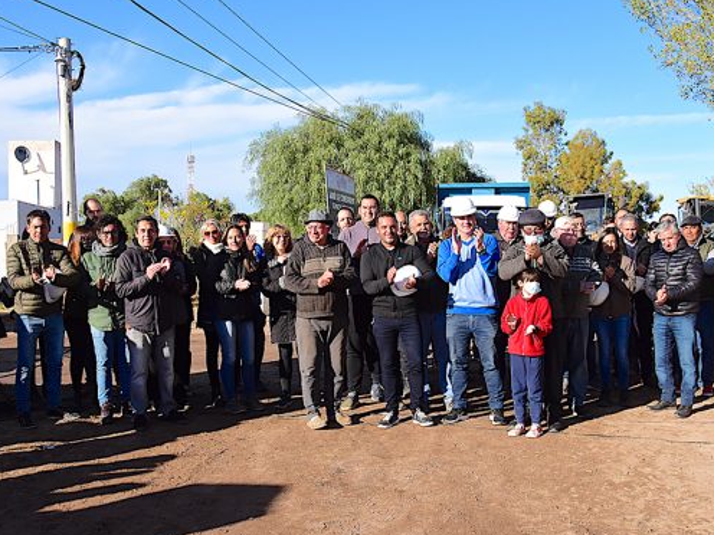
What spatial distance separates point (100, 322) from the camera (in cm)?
694

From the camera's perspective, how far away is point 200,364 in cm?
1097

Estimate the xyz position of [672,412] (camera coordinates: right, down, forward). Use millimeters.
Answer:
(3132, 1437, 6943)

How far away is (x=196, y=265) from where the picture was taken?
25.1ft

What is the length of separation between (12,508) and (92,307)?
2.37 metres

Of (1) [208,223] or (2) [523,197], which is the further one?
(2) [523,197]

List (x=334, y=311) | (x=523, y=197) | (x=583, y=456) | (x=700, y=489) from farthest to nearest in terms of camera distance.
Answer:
(x=523, y=197) > (x=334, y=311) > (x=583, y=456) > (x=700, y=489)

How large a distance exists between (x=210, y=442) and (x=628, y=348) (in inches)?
177

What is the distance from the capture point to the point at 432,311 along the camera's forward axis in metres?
7.08

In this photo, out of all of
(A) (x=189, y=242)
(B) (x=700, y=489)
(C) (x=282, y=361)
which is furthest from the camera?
(A) (x=189, y=242)

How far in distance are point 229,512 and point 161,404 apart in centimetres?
264

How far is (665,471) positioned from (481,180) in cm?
3575

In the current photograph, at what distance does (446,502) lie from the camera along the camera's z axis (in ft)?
15.4

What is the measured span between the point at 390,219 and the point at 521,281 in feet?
4.38

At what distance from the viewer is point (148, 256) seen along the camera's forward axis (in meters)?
6.88

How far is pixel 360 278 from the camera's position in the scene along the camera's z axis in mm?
6872

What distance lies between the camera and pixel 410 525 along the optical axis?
4345mm

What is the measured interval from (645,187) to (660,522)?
121ft

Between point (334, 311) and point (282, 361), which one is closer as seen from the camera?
point (334, 311)

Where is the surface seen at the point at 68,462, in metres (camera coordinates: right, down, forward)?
(-2.26, 1.53, 5.90)

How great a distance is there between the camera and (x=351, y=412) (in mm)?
7321

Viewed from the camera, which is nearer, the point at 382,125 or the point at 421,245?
the point at 421,245

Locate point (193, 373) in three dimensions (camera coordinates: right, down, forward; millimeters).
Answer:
(-2241, 1462, 10211)
